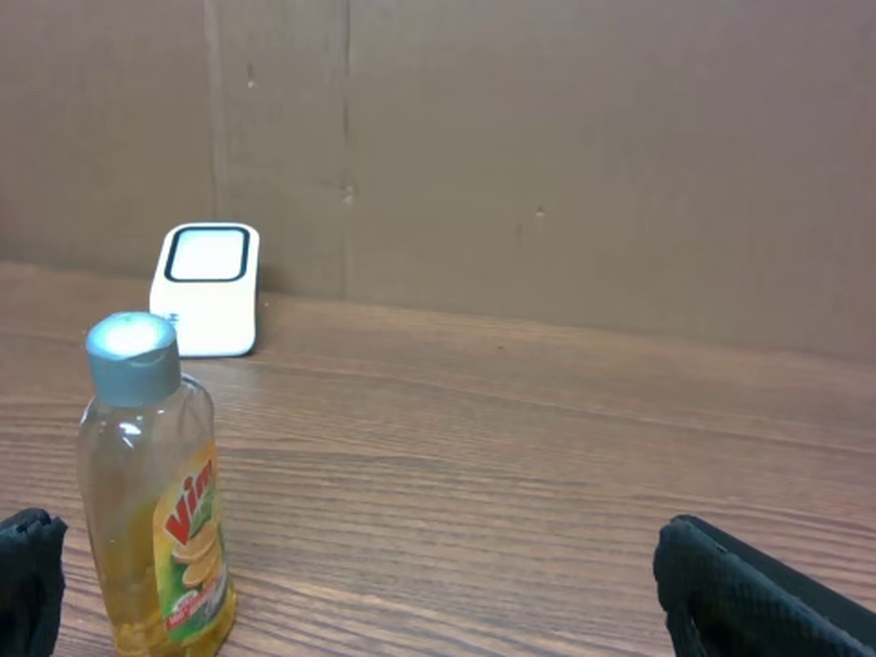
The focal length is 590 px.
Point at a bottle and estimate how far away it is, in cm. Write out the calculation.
Position in the image: (146, 427)
Edge pixels: (82, 494), (218, 478)
Size in pixels = sqrt((218 - 82)^2 + (494 - 478)^2) = 137 px
Physical size ≈ 5.0 cm
Distance = focal length * physical size / size in pixels = 590 * 5.0 / 137 = 21.5 cm
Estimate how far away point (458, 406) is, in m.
0.469
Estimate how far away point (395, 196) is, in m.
0.600
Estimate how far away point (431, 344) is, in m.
0.564
